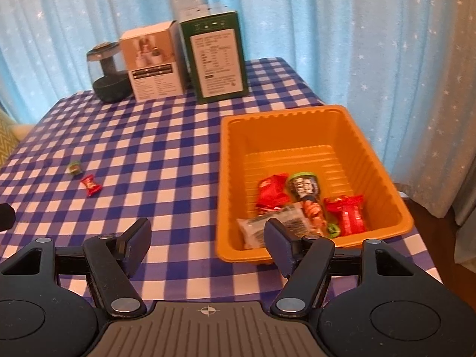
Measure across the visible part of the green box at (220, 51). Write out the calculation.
True size ≈ 12.5 cm
Edge pixels: (186, 57), (242, 48)
Apparent size = √((242 − 186)² + (57 − 48)²) = 57 px
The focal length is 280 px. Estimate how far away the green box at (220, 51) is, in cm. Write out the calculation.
Depth = focal length × true size / apparent size = 280 × 12.5 / 57 = 61.4 cm
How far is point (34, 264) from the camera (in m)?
0.072
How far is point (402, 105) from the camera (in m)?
0.863
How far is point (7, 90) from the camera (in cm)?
129.5
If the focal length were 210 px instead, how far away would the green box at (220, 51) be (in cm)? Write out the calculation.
Depth = focal length × true size / apparent size = 210 × 12.5 / 57 = 46.1 cm
